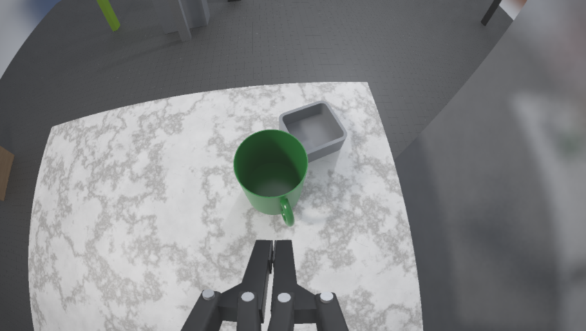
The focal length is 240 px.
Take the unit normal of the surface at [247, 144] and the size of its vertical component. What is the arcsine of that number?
approximately 0 deg
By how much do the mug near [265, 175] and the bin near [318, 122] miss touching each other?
approximately 0.011 m
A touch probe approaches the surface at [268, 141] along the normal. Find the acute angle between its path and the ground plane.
approximately 0 deg
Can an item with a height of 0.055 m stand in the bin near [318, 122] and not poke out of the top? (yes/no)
no
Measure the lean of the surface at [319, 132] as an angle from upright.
approximately 90 deg
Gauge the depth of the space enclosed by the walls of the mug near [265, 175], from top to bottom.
approximately 0.100 m
